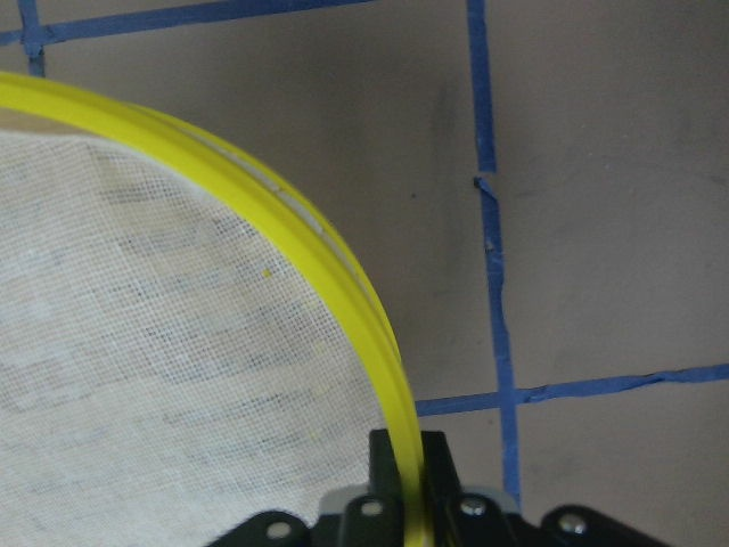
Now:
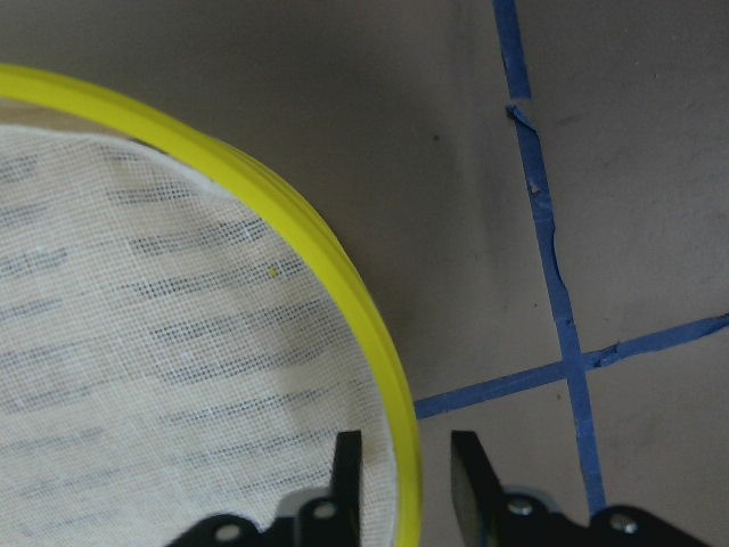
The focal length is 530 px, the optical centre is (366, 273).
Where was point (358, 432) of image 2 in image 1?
moved
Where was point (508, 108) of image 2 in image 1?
[475, 179]
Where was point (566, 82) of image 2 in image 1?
[527, 163]
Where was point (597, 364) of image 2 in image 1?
[527, 399]
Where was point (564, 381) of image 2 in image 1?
[497, 409]
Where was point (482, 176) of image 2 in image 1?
[447, 230]
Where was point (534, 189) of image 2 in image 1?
[490, 247]
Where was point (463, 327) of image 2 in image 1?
[416, 352]
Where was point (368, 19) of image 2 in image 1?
[368, 95]
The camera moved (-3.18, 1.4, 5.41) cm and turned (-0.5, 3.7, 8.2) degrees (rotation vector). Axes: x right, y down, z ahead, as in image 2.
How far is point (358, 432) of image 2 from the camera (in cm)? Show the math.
Same point in image 1: it moved, so can't triangulate
Estimated depth: about 15.6 cm
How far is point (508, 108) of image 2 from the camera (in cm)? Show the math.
Same point in image 1: (475, 179)
Lens distortion: small
With the camera's turn undone = (475, 179) rotated by (0.5, -3.7, -8.2) degrees = (425, 163)
Disparity in x = 425 - 508 = -83 px
Pixels from centre = 425 - 366 = 59 px
Depth = (focal length * move right - pixels from centre * move ahead) / disparity = (530 * (-3.18) - 59 * 5.41) / (-83) = (-1685.4 - 319.19) / (-83) = -2004.59 / (-83) = 24.2 cm
